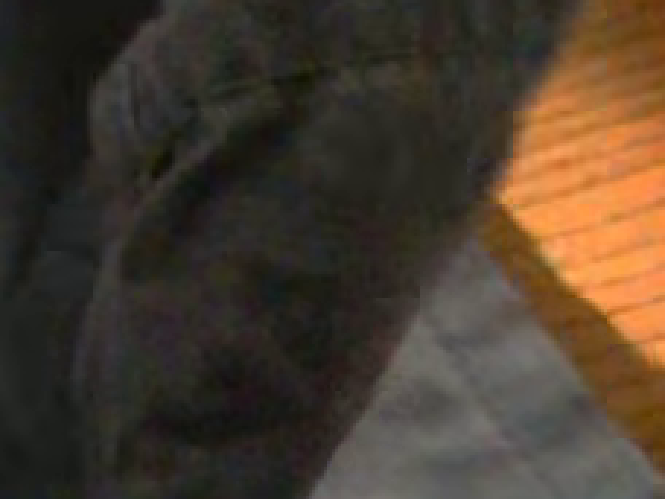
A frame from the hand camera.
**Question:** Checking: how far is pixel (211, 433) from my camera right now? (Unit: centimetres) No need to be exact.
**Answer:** Its depth is about 10 centimetres.

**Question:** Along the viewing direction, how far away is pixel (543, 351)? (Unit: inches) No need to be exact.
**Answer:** Somewhere near 6 inches.

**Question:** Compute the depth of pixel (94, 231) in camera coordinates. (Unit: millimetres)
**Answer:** The camera is 135 millimetres from pixel (94, 231).

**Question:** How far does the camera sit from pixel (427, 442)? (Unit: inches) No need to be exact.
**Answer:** Maybe 6 inches.

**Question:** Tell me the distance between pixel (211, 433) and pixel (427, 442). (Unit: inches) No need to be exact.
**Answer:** About 2 inches.

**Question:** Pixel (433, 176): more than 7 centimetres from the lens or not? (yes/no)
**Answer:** Yes.

